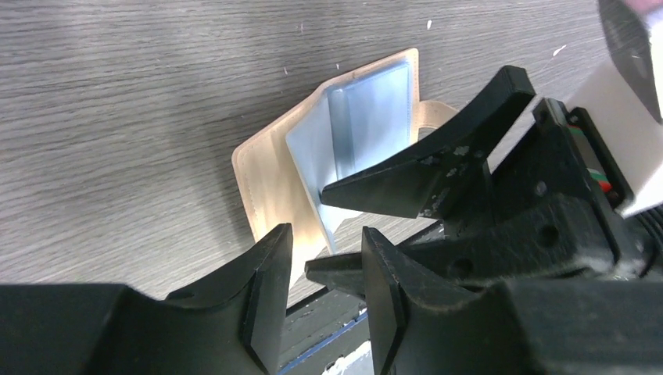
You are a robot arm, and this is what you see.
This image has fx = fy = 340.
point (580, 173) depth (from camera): 11 cm
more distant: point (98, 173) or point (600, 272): point (98, 173)
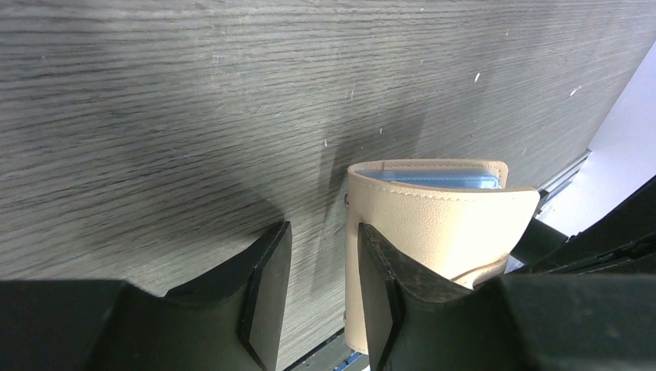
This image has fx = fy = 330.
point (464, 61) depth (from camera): 18 cm
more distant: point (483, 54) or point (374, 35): point (483, 54)
